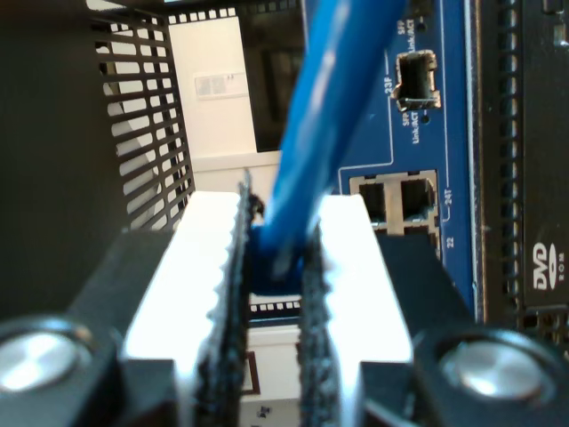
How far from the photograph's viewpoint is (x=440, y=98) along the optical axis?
0.156m

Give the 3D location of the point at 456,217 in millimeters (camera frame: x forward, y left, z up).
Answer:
(164, -50, -2)

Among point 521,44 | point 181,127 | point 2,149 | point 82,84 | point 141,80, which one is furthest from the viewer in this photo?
point 181,127

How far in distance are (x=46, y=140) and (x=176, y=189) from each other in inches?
8.53

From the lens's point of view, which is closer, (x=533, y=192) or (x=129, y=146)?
(x=533, y=192)

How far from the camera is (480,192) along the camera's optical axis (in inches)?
6.01

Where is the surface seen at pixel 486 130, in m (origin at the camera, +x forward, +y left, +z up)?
(0.147, -0.053, 0.022)

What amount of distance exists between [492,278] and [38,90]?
0.253 metres

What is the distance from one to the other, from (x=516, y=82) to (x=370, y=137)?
0.041 m

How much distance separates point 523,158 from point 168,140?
0.404m

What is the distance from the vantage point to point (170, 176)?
0.501 m

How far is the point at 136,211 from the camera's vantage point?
42.0 cm

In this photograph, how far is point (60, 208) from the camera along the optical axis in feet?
1.026

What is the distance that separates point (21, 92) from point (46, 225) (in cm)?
7.1

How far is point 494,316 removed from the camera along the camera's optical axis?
0.164 meters

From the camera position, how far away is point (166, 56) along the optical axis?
532mm

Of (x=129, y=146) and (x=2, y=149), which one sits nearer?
(x=2, y=149)

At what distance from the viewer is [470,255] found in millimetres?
166

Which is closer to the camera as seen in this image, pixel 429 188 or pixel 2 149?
pixel 429 188

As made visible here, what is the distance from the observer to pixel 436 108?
156 millimetres

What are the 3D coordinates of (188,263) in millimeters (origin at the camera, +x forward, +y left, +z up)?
(83, 16, -8)

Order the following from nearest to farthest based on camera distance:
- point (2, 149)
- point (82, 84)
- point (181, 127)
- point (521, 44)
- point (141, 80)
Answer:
point (521, 44) < point (2, 149) < point (82, 84) < point (141, 80) < point (181, 127)
